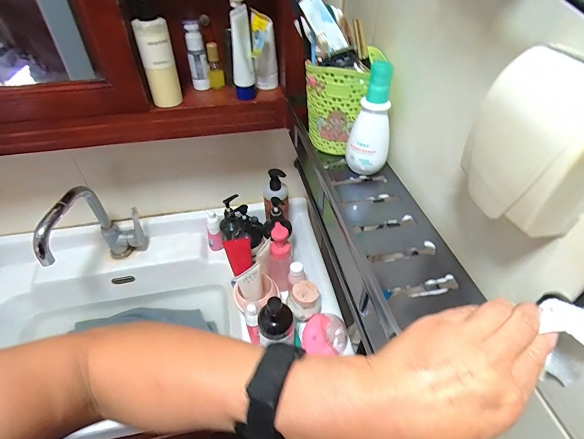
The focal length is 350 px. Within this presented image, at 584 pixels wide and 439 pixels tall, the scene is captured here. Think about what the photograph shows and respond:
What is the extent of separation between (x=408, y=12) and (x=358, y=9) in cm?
16.5

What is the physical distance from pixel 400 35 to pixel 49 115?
1.887 ft

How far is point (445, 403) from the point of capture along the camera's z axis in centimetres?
21.1

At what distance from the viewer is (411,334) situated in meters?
0.245

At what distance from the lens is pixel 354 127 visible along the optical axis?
1.638ft

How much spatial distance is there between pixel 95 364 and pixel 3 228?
0.805m

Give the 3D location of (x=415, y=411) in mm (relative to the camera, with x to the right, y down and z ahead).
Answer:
(75, 116, 210)

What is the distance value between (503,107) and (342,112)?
268 millimetres

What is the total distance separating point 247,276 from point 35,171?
0.465 metres

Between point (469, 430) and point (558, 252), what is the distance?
0.554 ft

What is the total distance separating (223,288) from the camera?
992mm

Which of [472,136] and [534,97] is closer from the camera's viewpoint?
[534,97]

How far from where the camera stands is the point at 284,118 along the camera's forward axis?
687 millimetres

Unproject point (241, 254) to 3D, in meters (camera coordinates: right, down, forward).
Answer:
(-0.108, 0.076, 0.743)

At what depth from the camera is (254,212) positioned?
36.66 inches

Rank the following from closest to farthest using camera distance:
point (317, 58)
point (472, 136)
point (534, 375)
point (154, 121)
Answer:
point (534, 375), point (472, 136), point (317, 58), point (154, 121)

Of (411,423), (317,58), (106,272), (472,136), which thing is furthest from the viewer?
(106,272)

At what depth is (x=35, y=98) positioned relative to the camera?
1.805ft

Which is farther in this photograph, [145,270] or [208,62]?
[145,270]

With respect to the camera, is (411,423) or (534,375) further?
(534,375)

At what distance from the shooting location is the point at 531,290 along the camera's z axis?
309 mm

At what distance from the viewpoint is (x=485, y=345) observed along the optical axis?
23.2 cm

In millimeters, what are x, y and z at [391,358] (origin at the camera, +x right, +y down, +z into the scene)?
(67, 94, 234)
